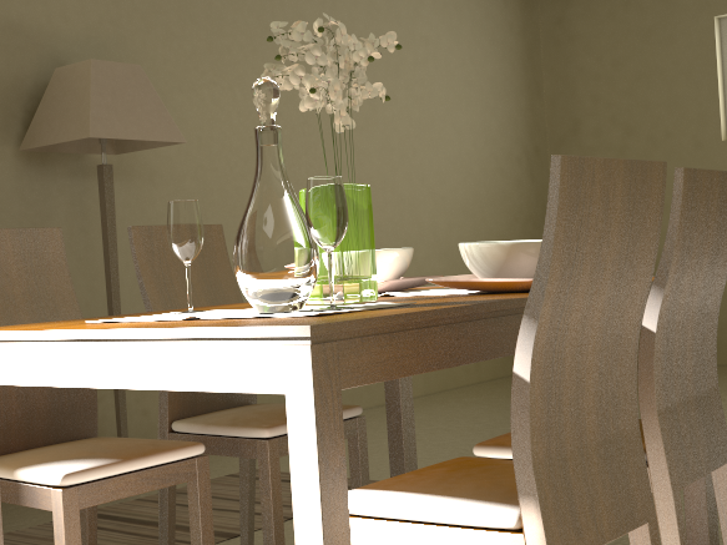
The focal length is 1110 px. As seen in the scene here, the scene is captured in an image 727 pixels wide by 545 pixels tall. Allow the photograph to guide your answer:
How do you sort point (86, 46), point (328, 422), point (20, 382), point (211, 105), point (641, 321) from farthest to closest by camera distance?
point (211, 105)
point (86, 46)
point (20, 382)
point (641, 321)
point (328, 422)

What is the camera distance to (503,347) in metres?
1.99

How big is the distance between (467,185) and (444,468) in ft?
18.0

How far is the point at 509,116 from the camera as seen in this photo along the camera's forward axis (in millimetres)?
7861

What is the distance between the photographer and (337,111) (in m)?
2.26

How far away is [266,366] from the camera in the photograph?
1.67 meters

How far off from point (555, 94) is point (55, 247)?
5.84 meters

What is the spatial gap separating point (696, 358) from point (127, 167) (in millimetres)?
3582

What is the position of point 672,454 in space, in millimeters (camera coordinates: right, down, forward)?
(607, 357, 2139)

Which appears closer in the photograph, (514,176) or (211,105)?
(211,105)

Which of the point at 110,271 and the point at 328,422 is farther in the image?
the point at 110,271

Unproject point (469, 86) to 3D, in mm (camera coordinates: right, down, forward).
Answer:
(723, -1267, 7496)

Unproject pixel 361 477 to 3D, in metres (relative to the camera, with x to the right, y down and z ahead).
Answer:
(-0.01, 0.57, 3.11)

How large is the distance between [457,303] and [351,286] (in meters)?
0.37

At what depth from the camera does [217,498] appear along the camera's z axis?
169 inches

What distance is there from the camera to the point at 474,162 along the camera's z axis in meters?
7.50

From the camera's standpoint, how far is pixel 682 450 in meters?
2.18

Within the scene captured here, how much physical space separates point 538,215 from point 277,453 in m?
5.53

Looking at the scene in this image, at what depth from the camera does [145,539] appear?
147 inches

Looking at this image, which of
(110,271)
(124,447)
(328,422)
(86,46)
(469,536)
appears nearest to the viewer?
(328,422)

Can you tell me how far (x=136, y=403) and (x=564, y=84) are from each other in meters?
4.32

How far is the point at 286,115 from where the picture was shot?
242 inches

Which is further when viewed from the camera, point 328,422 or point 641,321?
point 641,321
